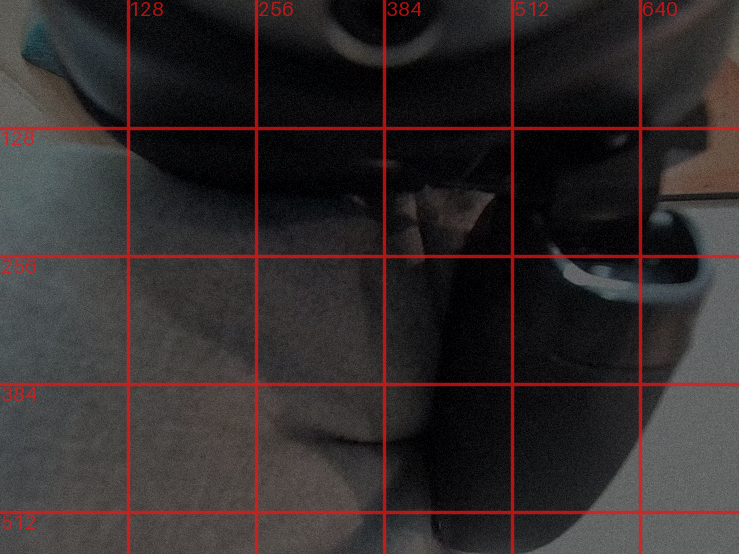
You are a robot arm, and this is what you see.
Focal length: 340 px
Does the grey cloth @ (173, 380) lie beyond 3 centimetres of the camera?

yes

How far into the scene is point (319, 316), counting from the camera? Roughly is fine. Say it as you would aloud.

six centimetres

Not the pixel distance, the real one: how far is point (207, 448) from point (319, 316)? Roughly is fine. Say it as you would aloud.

three centimetres

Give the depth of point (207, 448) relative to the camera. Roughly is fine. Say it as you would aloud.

five centimetres

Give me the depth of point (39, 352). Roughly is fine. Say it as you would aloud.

four centimetres

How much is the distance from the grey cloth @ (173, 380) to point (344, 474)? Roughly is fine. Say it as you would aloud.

four centimetres

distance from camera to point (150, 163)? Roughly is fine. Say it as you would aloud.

six centimetres

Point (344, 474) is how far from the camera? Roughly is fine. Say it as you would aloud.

seven centimetres

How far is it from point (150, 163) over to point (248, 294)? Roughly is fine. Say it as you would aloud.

three centimetres

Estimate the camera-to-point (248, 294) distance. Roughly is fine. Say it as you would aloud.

six centimetres

